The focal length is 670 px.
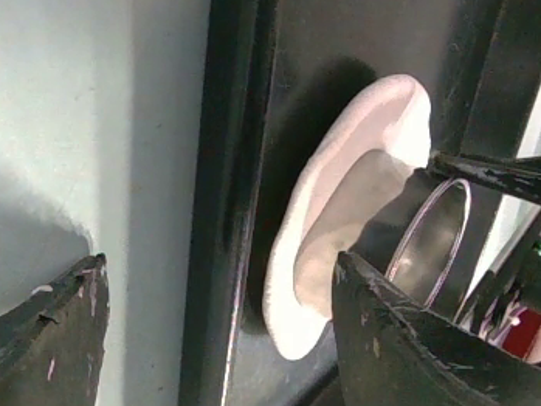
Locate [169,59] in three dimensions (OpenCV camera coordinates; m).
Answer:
(-0.022, -0.031, 0.141)

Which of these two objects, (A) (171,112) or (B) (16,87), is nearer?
(B) (16,87)

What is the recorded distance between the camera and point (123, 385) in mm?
177

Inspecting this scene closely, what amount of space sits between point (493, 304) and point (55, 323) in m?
0.539

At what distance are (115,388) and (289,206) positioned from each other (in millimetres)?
74

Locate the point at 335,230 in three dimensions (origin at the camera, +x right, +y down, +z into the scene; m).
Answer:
(0.021, 0.009, 0.219)

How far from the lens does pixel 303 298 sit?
236mm

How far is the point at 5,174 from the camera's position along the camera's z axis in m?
0.117

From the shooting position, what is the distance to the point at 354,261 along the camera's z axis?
13.8 cm

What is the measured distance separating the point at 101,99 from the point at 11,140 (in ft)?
0.070

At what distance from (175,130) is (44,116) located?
3.9 cm

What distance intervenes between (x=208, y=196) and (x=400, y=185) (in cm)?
8.6

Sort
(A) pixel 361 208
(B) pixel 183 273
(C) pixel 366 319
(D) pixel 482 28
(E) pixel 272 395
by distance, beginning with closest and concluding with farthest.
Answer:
(C) pixel 366 319 < (B) pixel 183 273 < (A) pixel 361 208 < (E) pixel 272 395 < (D) pixel 482 28

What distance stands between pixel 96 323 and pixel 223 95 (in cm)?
5.6

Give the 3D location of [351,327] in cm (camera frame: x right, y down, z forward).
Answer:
(1.4, 2.2, 12.0)

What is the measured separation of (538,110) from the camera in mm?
475

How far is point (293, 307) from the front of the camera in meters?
0.236

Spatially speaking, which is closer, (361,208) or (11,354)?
(11,354)

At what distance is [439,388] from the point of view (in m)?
0.078

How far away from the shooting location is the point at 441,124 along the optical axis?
309 millimetres

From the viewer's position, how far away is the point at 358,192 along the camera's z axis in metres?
0.222

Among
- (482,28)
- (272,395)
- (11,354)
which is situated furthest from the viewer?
(482,28)

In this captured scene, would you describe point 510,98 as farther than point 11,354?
Yes
